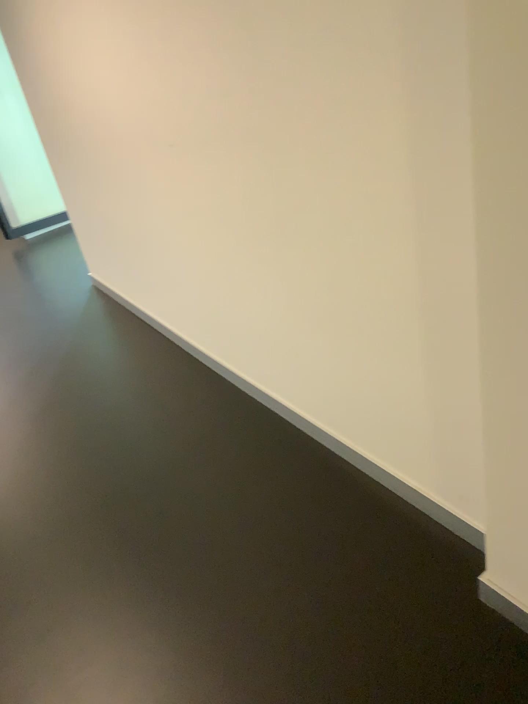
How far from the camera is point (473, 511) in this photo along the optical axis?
5.18ft

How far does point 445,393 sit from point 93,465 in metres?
1.50

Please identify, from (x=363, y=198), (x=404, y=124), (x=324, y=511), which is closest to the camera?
(x=404, y=124)

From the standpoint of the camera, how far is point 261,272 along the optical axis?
6.70 feet

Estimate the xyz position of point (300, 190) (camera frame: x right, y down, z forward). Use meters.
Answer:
(0.10, -0.45, 1.65)

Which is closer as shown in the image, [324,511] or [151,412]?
[324,511]

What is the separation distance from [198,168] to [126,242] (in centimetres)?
116

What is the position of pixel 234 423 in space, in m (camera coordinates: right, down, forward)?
(-0.13, 0.31, 2.44)

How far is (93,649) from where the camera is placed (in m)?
1.63

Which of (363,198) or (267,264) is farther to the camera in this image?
(267,264)

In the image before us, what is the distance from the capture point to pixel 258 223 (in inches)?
75.5

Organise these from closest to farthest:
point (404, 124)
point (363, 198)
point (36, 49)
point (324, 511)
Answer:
point (404, 124)
point (363, 198)
point (324, 511)
point (36, 49)

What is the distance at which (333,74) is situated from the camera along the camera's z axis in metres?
1.35

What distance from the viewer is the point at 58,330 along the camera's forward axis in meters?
3.68

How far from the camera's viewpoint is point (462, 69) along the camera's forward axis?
1.05 m

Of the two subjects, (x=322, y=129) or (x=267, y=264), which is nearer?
(x=322, y=129)

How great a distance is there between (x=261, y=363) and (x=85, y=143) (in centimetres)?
163

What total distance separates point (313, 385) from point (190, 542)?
669mm

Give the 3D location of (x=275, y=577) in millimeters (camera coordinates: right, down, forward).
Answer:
(29, 664, 1714)

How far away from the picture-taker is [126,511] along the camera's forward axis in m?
2.10

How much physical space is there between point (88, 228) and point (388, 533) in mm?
2829

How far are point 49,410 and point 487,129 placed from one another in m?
2.45

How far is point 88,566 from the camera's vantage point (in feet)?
6.24
